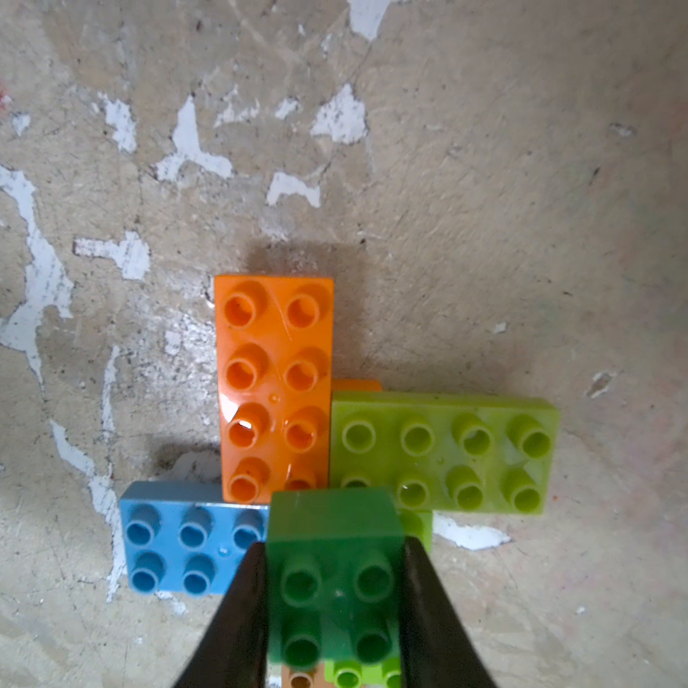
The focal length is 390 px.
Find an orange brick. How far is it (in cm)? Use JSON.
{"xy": [273, 382], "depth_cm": 10.8}
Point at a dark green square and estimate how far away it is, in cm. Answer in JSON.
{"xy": [335, 572], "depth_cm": 8.8}
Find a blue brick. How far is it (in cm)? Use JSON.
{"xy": [183, 548], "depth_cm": 12.1}
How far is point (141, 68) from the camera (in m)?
0.107
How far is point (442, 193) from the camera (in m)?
0.113
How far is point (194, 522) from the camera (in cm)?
11.4
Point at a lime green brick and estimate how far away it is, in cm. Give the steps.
Position in the image: (440, 453)
Endpoints: (330, 448), (551, 461)
Apparent size = sqrt((551 - 330)^2 + (461 - 448)^2) = 221 px
Actual size ≈ 6.3 cm
Distance from the camera = focal length * actual size / apparent size = 390 * 6.3 / 221 = 11.1 cm
